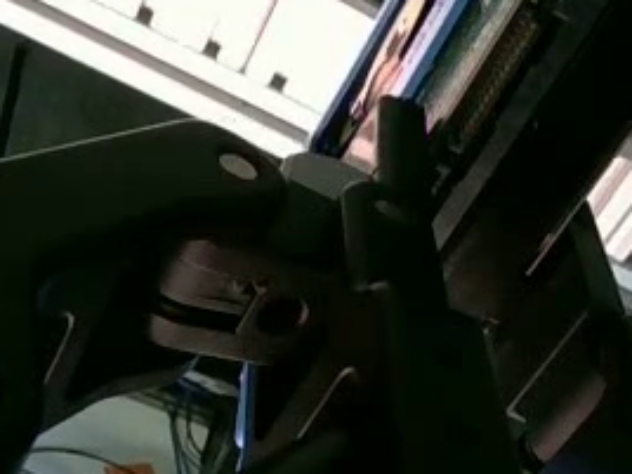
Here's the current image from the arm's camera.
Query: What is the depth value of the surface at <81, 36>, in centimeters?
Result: About 52.9 centimeters
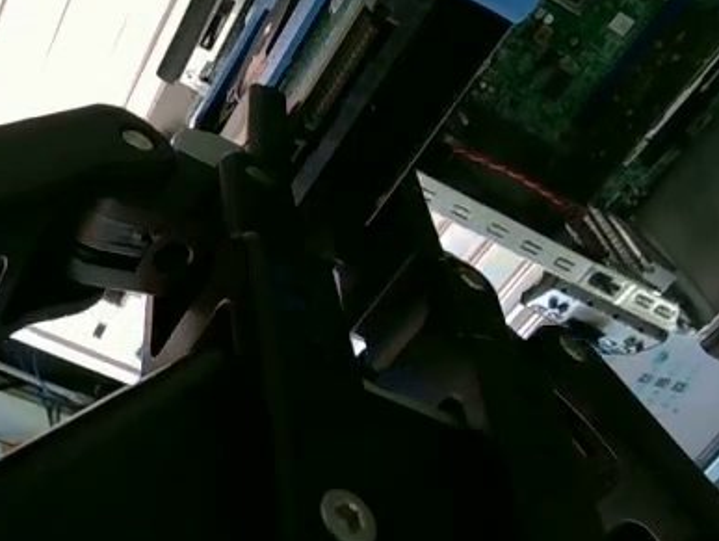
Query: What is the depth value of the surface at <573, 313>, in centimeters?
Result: About 47.3 centimeters
